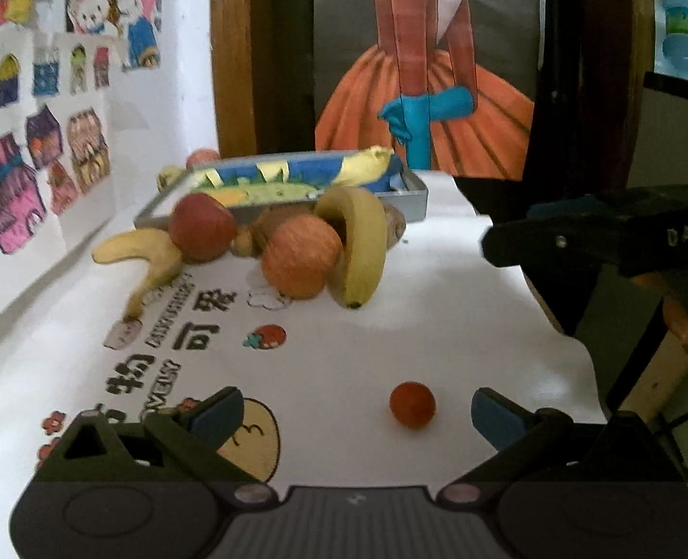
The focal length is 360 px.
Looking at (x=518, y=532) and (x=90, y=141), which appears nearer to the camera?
(x=518, y=532)

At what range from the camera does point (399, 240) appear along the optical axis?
0.35m

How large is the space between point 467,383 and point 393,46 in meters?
0.83

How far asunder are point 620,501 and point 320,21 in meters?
0.94

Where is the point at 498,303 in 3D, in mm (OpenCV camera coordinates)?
(132, 19, 283)

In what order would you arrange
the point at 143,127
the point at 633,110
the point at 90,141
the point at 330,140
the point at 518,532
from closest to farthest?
1. the point at 518,532
2. the point at 90,141
3. the point at 143,127
4. the point at 633,110
5. the point at 330,140

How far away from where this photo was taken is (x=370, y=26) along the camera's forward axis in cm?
70.6

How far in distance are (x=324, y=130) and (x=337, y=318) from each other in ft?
2.35

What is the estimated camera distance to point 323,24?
0.70 m

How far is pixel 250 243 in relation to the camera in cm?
34.5

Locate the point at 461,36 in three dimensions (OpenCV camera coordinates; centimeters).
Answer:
(28.8, -62.6, 71.4)

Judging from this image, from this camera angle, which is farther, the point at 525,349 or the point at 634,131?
the point at 634,131

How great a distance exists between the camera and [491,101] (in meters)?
0.81

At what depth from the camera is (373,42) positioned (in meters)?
0.73

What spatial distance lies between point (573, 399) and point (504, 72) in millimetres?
898

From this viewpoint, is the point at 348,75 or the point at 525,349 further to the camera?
the point at 348,75

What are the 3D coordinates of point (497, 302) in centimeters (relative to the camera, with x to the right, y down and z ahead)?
(13.1, 1.8, 28.5)

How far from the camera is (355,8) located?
677 mm

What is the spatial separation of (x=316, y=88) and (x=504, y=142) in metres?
0.53

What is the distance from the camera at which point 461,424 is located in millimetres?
185

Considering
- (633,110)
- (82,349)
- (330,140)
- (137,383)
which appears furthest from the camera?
(330,140)

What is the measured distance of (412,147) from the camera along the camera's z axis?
88.3 cm

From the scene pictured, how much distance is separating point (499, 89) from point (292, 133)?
0.56 meters
